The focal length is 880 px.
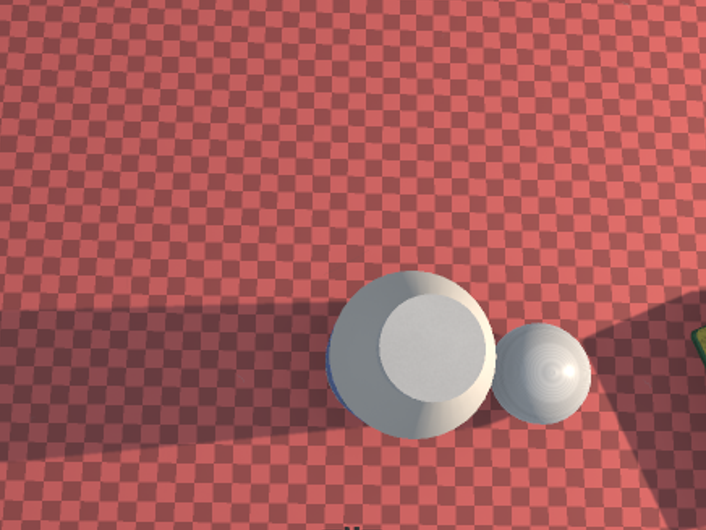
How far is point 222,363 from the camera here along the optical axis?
40.1 centimetres

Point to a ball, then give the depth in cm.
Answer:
(541, 373), 36.5 cm

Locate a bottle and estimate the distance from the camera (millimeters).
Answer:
[412, 355], 249 millimeters

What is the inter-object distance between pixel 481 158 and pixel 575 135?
0.047 meters

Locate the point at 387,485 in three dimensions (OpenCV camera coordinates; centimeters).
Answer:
(1.5, 9.7, 39.8)

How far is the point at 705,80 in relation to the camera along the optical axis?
430 mm

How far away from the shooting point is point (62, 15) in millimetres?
419

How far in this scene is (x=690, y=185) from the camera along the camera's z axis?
0.422 meters

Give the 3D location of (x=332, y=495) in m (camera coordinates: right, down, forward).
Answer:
(-0.009, 0.101, 0.396)

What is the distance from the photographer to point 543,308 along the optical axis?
41.1 centimetres

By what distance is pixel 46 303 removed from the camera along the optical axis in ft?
1.315

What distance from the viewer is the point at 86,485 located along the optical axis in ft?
1.284

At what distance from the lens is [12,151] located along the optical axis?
40.9cm
